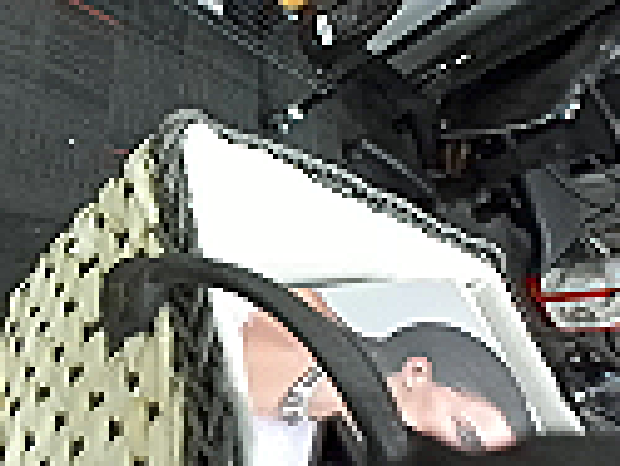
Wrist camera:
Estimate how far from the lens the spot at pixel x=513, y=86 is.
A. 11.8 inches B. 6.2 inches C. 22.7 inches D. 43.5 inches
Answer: D.
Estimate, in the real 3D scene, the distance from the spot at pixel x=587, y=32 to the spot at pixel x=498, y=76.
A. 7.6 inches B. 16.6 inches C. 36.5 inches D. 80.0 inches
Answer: A.
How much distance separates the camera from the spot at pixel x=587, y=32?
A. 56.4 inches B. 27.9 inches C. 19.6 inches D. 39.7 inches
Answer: D.
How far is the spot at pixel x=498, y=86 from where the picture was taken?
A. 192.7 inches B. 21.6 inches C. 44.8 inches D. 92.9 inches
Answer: C.
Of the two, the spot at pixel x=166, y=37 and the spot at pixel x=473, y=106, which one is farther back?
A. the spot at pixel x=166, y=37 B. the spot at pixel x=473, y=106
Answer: B.
